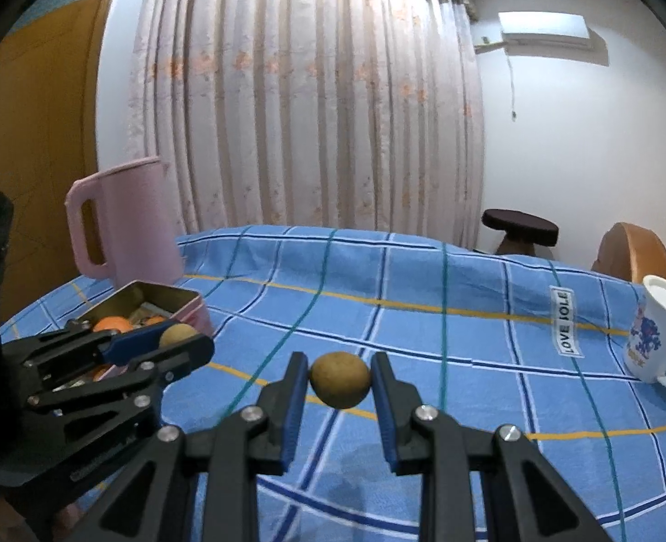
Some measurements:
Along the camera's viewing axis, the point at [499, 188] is 6.8 feet out.
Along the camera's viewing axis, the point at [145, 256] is 1.2 feet out.
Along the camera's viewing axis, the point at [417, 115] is 4.9 feet out.
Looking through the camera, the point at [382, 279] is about 1.1 feet away.
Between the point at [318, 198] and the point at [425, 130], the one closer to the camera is the point at [318, 198].
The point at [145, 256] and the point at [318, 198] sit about 3.2 feet from each other.
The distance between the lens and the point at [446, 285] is 1.0 feet.
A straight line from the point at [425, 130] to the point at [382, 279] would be 5.4 feet long.
